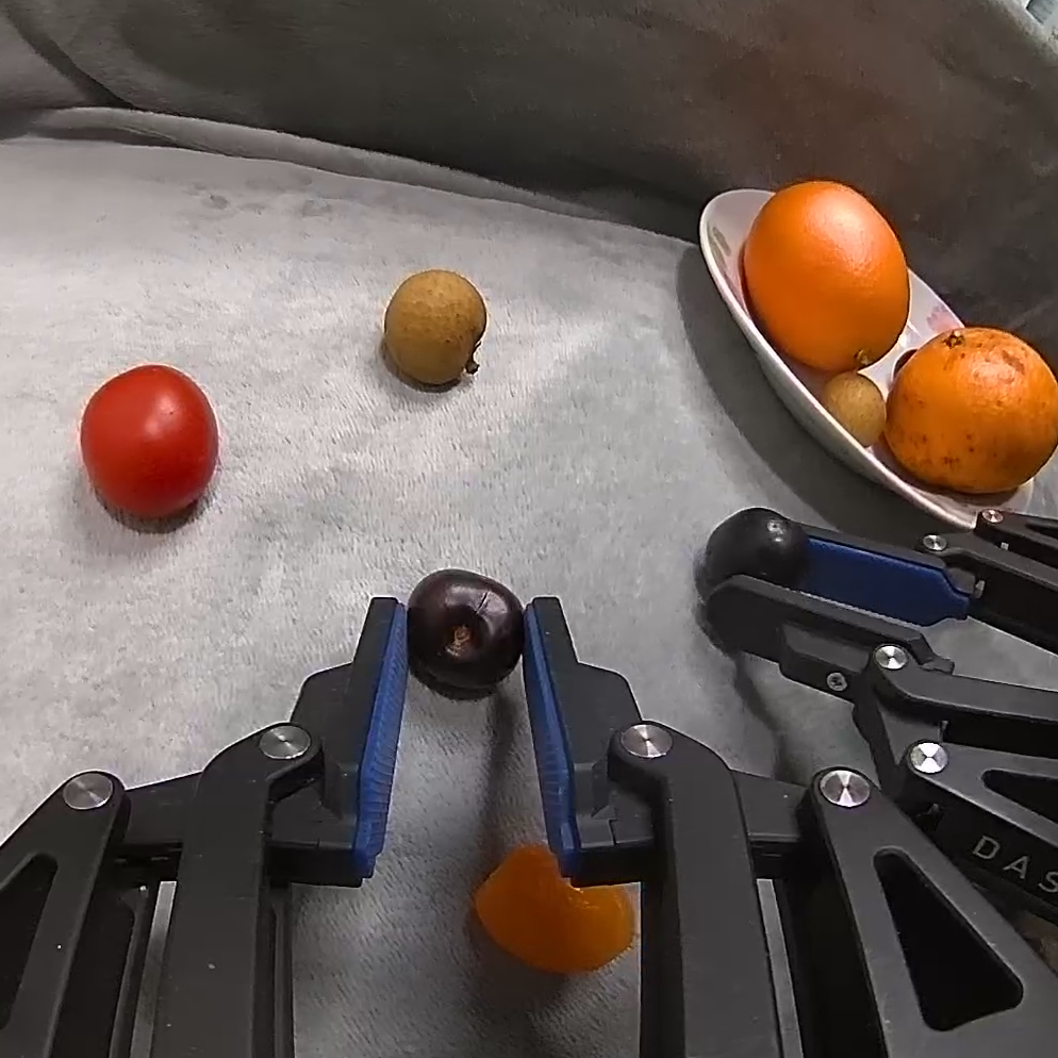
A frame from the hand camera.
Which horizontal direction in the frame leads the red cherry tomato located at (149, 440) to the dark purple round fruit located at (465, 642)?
Right.
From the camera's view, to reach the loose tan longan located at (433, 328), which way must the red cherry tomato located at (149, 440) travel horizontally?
Right.
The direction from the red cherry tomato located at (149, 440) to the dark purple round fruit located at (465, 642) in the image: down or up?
Down.
